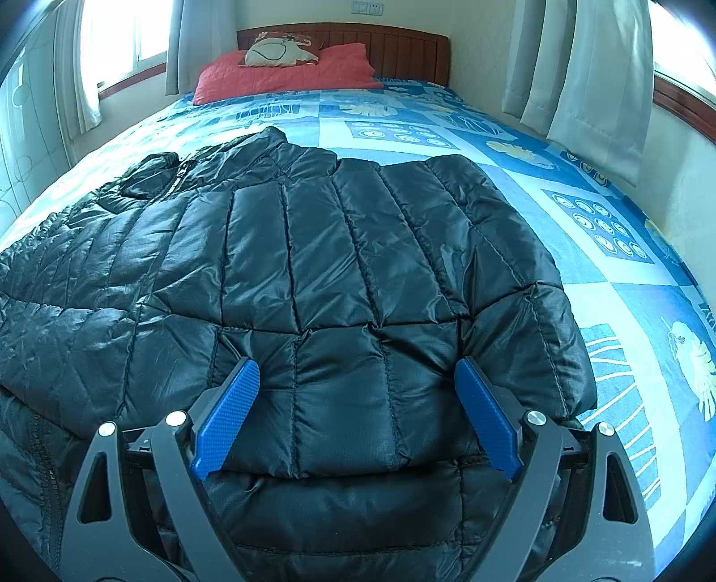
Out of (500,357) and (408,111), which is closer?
(500,357)

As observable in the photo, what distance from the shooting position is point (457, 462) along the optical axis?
0.091 meters

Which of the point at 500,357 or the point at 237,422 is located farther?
the point at 500,357

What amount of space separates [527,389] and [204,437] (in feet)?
0.379

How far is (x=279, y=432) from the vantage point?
0.316ft

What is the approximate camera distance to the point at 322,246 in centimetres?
15.6

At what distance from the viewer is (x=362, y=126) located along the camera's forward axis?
1.312 feet

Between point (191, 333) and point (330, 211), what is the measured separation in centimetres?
11.5

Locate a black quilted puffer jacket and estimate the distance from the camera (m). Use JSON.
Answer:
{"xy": [313, 277], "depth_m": 0.140}

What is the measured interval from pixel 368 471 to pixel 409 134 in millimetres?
444

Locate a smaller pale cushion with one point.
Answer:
(279, 51)

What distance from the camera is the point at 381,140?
1.121 feet

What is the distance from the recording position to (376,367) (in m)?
0.112

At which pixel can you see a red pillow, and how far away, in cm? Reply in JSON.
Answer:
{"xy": [286, 74], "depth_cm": 84.8}

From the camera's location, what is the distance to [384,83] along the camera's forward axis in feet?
3.353

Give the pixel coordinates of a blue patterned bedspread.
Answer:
(626,277)

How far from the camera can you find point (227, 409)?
0.258 feet

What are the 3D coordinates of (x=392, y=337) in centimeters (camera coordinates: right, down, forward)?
(1.5, 2.1, 12.0)

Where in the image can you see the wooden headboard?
[394,49]

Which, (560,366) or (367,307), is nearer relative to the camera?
(560,366)

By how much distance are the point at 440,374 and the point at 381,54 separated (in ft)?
5.184

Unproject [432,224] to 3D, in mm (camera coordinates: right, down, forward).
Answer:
(46, -41, 163)
